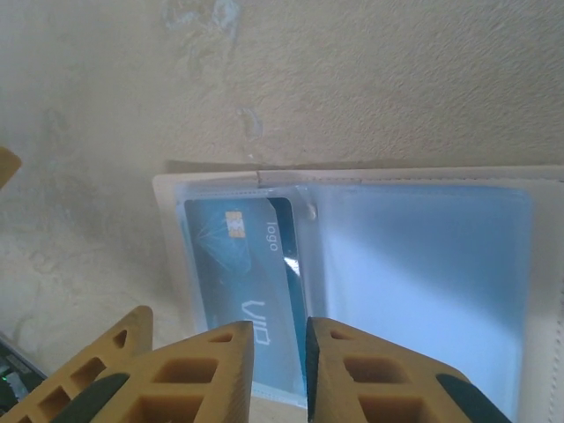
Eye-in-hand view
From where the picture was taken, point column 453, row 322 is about 11 centimeters away.
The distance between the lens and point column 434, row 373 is 6 centimeters.
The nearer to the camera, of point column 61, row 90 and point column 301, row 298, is point column 301, row 298.
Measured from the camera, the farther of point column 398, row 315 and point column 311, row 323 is point column 398, row 315.
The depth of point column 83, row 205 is 22 centimeters.
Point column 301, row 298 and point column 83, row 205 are 17 centimeters apart.
